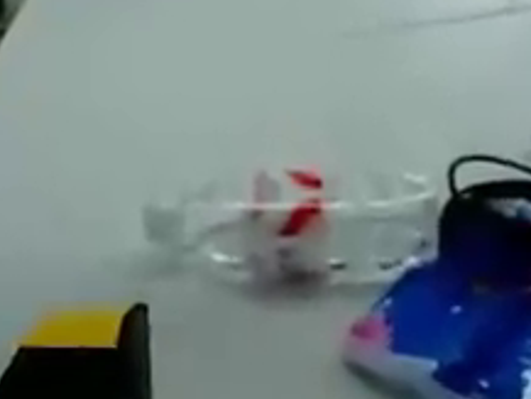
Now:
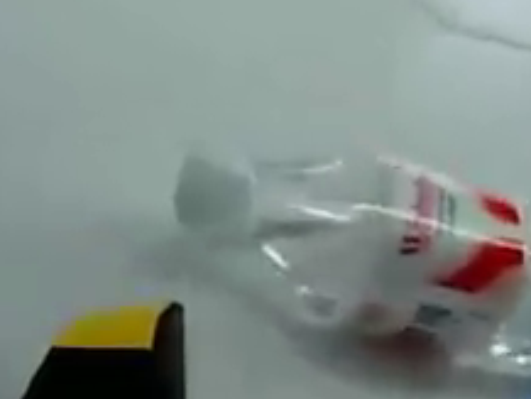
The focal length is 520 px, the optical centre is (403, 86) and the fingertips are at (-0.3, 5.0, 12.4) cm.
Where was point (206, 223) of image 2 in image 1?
[167, 241]
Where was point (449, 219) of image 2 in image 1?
[275, 197]
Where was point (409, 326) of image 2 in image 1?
[284, 267]
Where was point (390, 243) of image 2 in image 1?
[249, 221]
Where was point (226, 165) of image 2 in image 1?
[162, 205]
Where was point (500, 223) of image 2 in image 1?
[306, 191]
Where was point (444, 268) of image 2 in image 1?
[277, 225]
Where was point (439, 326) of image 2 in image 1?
[306, 262]
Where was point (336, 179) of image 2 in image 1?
[227, 193]
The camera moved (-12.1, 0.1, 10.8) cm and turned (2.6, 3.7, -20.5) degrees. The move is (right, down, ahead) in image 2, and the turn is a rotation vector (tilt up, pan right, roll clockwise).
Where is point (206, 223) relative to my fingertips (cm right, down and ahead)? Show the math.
In image 1: (167, 241)
Lens distortion: too large to triangulate
Depth by eye ~ 15.9 cm
Right of the camera ~ -6.5 cm
Down from the camera ~ 4.5 cm
Offset = (right, down, depth) - fingertips = (-6.5, 4.5, 15.9) - (-0.3, 5.0, 12.4) = (-6.2, -0.5, 3.5) cm
Between the fingers? no
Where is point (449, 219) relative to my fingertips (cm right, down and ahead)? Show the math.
In image 1: (275, 197)
Lens distortion: small
With the camera's turn undone = (275, 197) rotated by (-2.6, -3.7, 20.5) degrees = (202, 164)
Disparity in x = 202 - 449 = -247 px
Pixels from centre = 202 - 403 = -201 px
Depth = (focal length * move right - pixels from centre * move ahead) / disparity = (520 * (-12.1) - (-201) * 10.8) / (-247) = (-6292 - (-2170.8)) / (-247) = -4121.2 / (-247) = 16.7 cm
Right of the camera = (x - centre x) * depth / focal length = (449 - 403) * 16.7 / 520 = 1.5 cm
Down from the camera = (y - centre y) * depth / focal length = (219 - 86) * 16.7 / 520 = 4.3 cm
Offset = (right, down, depth) - fingertips = (1.5, 4.3, 16.7) - (-0.3, 5.0, 12.4) = (1.8, -0.7, 4.3) cm
Between the fingers? no
